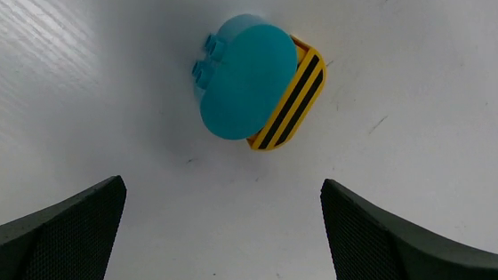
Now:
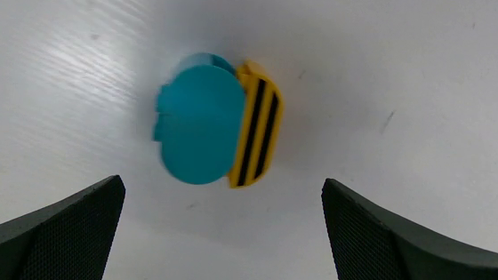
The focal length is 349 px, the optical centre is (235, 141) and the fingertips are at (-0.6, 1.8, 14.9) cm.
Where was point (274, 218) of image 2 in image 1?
[259, 188]
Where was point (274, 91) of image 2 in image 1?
[322, 69]
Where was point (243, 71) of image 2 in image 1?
[296, 43]
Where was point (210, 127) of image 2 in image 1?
[257, 86]
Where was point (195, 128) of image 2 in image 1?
[243, 83]
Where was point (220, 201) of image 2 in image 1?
[220, 161]
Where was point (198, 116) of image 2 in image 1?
[251, 72]
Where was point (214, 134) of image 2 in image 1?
[258, 94]
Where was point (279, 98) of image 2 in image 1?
[323, 77]
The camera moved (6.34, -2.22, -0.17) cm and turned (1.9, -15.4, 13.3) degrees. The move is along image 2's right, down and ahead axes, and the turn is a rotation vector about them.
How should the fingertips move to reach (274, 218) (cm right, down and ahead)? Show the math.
Match in image 1: (259, 188)
Lens distortion: small
With the camera's turn undone = (259, 188) rotated by (-1.9, 15.4, -13.3) degrees = (370, 184)
Parallax in x = 370 − 274 = 96 px
Pixels from centre = 370 − 235 = 135 px
Depth = (focal length × move right − pixels from centre × move ahead) ÷ parallax = (349 × 6.34 − 135 × (-0.17)) ÷ 96 = (2212.66 − (-22.95)) ÷ 96 = 2235.61 ÷ 96 = 23.3 cm
Right of the camera = (x − centre x) × depth ÷ focal length = (274 − 235) × 23.3 ÷ 349 = 2.6 cm
Down from the camera = (y − centre y) × depth ÷ focal length = (218 − 141) × 23.3 ÷ 349 = 5.1 cm
From the fingertips = (right, down, depth) − fingertips = (2.6, 5.1, 23.3) − (-0.6, 1.8, 14.9) = (3.2, 3.3, 8.4) cm
Between the fingers? no
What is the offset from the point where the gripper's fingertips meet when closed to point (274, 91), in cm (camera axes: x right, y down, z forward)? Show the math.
Match in image 1: (322, 69)
Lens distortion: small
With the camera's turn undone = (322, 69) rotated by (-1.9, 15.4, -13.3) degrees = (409, 43)
Parallax in x = 409 − 274 = 135 px
Pixels from centre = 409 − 235 = 174 px
Depth = (focal length × move right − pixels from centre × move ahead) ÷ parallax = (349 × 6.34 − 174 × (-0.17)) ÷ 135 = (2212.66 − (-29.58)) ÷ 135 = 2242.24 ÷ 135 = 16.6 cm
Right of the camera = (x − centre x) × depth ÷ focal length = (274 − 235) × 16.6 ÷ 349 = 1.9 cm
Down from the camera = (y − centre y) × depth ÷ focal length = (91 − 141) × 16.6 ÷ 349 = -2.4 cm
From the fingertips = (right, down, depth) − fingertips = (1.9, -2.4, 16.6) − (-0.6, 1.8, 14.9) = (2.5, -4.2, 1.7) cm
Between the fingers? no
